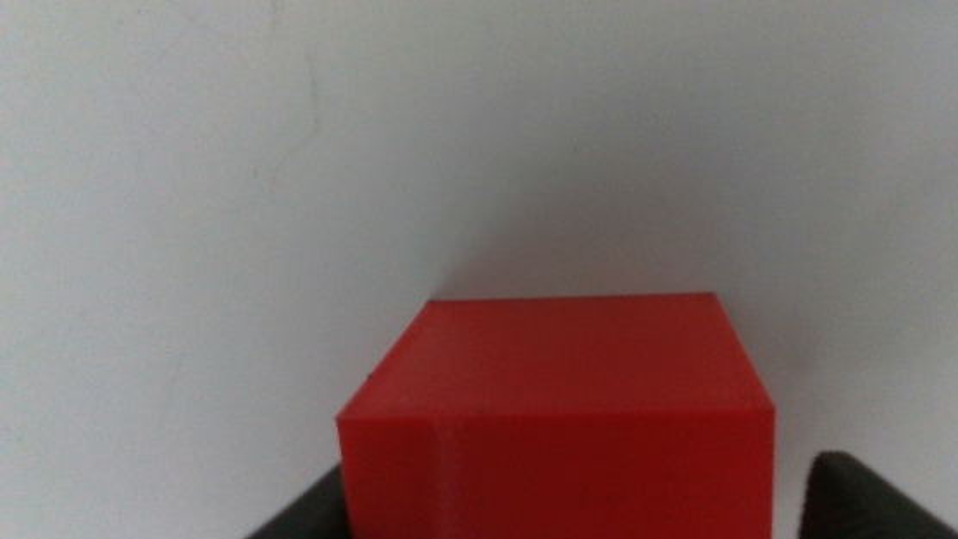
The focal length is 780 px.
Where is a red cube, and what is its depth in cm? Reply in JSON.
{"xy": [557, 421], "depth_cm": 9.2}
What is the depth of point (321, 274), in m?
0.140
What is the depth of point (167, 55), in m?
0.130
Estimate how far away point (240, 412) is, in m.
0.150
